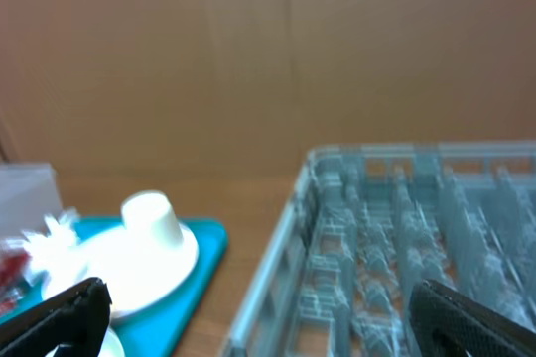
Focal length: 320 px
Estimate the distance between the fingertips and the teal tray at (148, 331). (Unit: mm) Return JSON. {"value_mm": 283}
